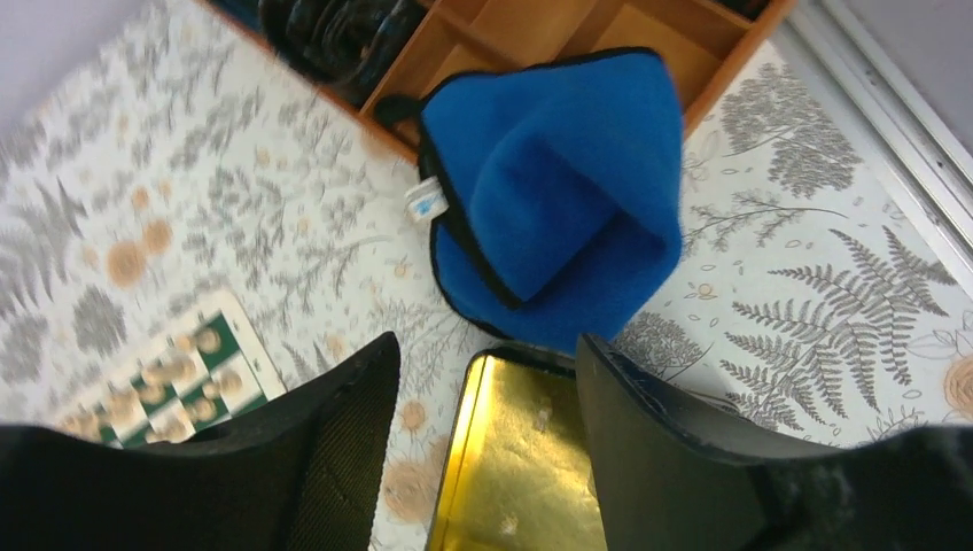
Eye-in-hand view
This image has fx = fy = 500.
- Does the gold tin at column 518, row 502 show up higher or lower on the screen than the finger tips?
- lower
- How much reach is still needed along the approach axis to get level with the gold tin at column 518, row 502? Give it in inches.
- 0.8in
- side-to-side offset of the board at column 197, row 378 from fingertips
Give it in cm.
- 24.1cm left
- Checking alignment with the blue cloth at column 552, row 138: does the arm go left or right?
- right
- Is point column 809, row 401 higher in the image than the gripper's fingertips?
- no
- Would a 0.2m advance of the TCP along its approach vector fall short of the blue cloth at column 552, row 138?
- no
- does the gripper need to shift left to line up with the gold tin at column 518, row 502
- no
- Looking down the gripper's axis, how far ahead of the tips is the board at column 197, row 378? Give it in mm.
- 117mm
